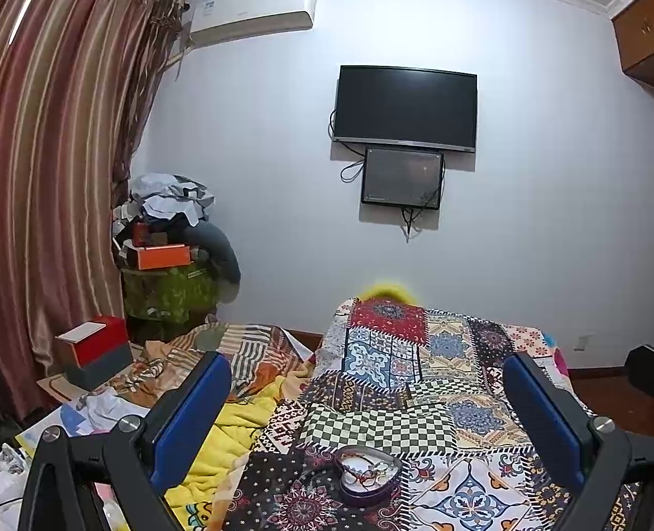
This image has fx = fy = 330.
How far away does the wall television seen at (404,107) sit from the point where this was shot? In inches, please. Estimated at 58.4 inches.
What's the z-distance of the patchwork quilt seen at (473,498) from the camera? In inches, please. 13.7 inches from the camera.
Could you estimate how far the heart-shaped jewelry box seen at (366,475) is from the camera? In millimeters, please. 393 millimeters.
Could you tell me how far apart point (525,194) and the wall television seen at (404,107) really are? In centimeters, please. Best guess: 78.4 centimeters.
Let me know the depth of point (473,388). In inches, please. Roughly 26.6 inches from the viewpoint.
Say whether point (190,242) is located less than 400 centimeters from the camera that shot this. Yes
